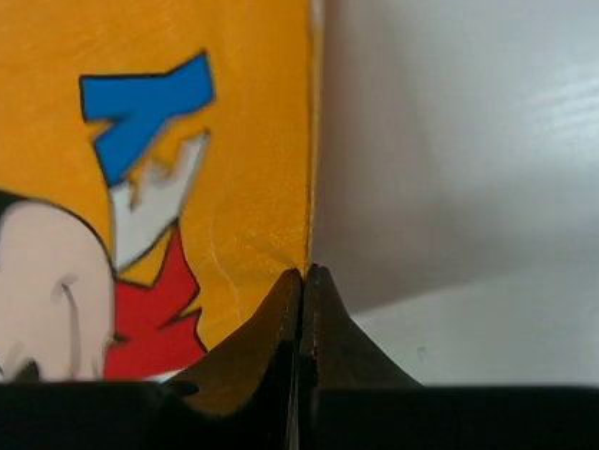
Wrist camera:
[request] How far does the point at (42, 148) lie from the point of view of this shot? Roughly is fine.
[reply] The picture puts the point at (42, 148) at a depth of 27 cm.
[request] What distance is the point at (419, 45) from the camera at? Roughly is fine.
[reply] Relative to the camera, the point at (419, 45) sits at a depth of 21 cm.
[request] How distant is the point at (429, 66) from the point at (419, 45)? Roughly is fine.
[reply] The estimated distance from the point at (429, 66) to the point at (419, 45) is 1 cm.
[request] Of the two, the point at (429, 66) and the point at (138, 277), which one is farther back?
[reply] In this photo, of the point at (429, 66) and the point at (138, 277), the more distant one is the point at (138, 277).
